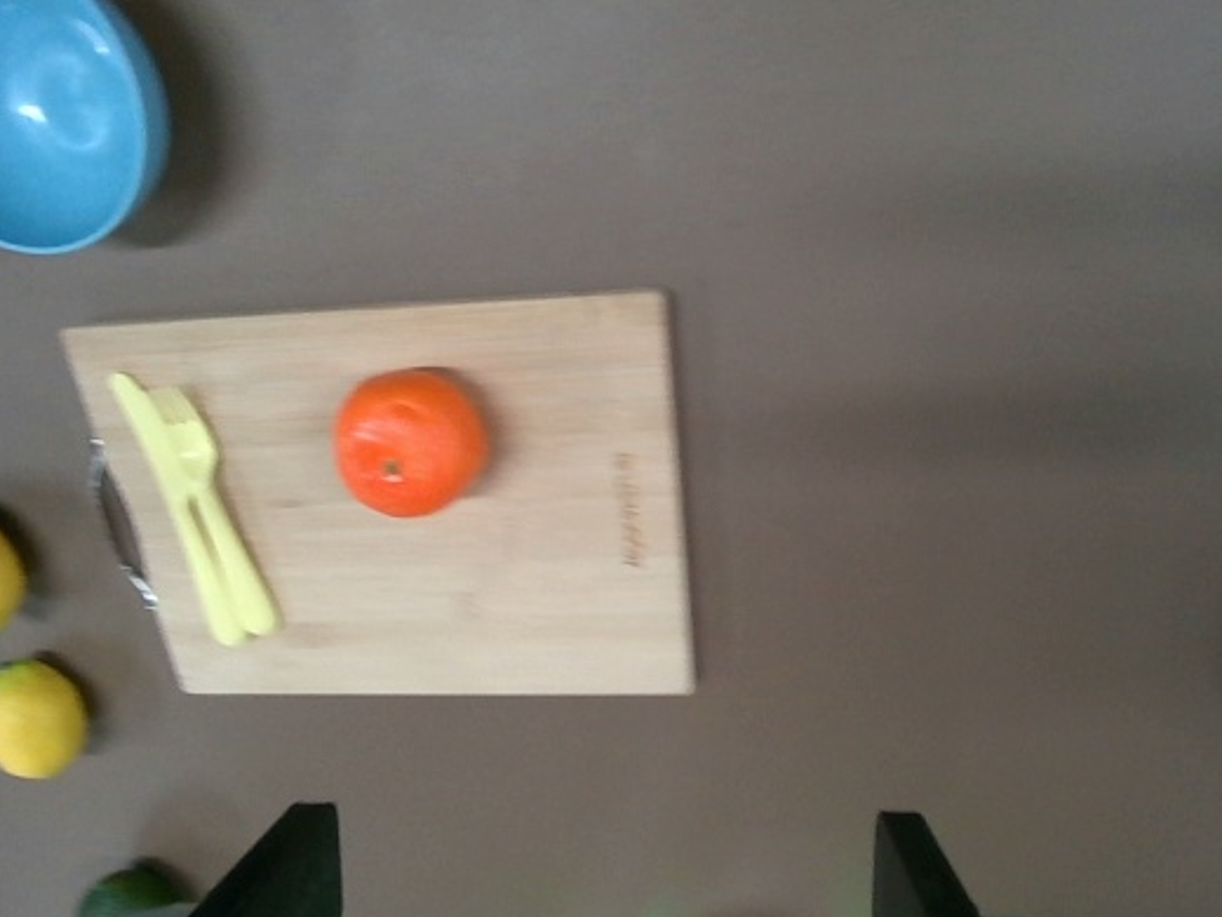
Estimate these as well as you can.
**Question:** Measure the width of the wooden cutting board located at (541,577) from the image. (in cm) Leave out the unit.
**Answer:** 32.8

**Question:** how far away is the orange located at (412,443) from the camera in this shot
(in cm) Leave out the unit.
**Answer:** 44.0

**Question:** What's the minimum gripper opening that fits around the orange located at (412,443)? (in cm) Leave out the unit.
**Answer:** 7.6

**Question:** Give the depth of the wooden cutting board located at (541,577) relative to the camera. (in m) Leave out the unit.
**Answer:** 0.529

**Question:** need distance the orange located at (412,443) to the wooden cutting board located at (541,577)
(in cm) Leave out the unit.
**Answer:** 12.4

